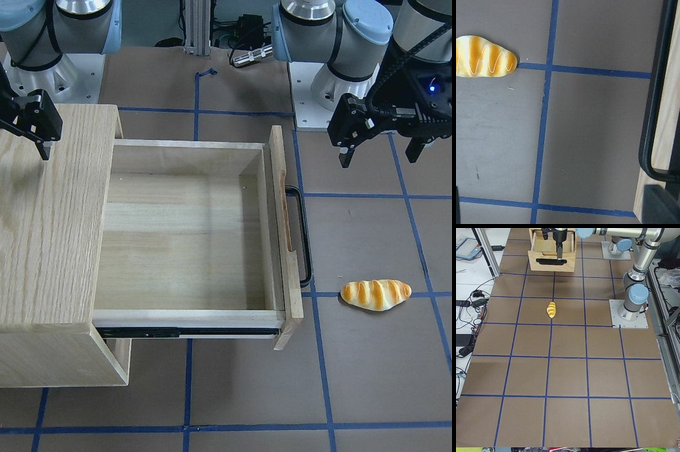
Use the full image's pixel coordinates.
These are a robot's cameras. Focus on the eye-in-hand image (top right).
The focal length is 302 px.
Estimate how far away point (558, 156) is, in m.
0.496
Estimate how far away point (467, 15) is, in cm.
46.5
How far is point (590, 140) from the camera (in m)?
0.490
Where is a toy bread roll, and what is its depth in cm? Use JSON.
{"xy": [472, 57], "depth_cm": 47.0}
